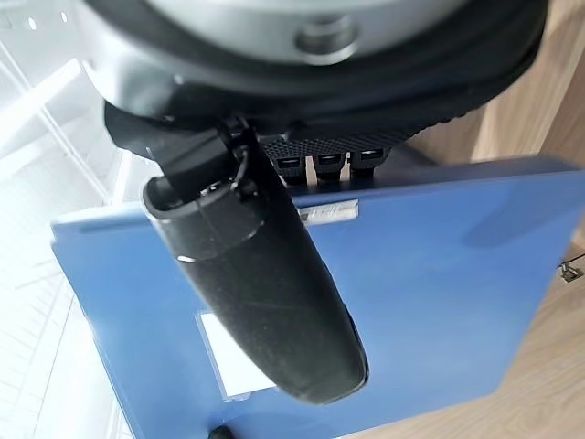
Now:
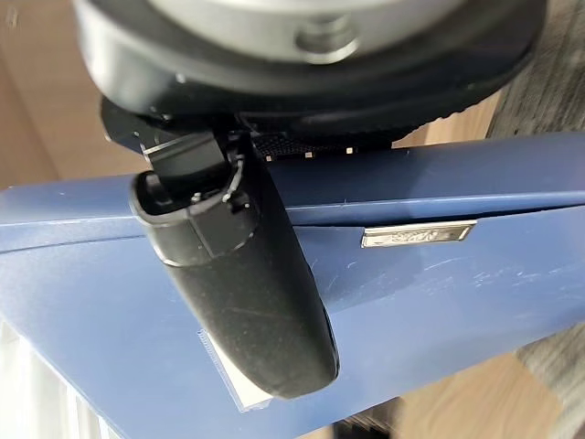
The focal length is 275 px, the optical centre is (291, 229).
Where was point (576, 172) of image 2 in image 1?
out of view
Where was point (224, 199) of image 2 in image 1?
moved
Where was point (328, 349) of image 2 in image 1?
on the gripper
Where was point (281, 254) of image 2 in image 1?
on the gripper
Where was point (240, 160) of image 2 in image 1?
on the gripper
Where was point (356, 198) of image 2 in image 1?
moved
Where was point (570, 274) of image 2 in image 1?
out of view
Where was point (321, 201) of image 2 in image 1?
moved
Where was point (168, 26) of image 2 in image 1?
on the gripper
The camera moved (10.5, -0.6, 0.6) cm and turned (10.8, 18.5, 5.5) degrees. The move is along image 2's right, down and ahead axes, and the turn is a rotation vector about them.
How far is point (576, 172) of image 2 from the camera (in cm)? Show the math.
Match in image 1: out of view, so can't triangulate
Depth by eye ≈ 11.2 cm
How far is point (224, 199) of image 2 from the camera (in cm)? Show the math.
Match in image 1: it moved, so can't triangulate
Depth by eye ≈ 5.6 cm
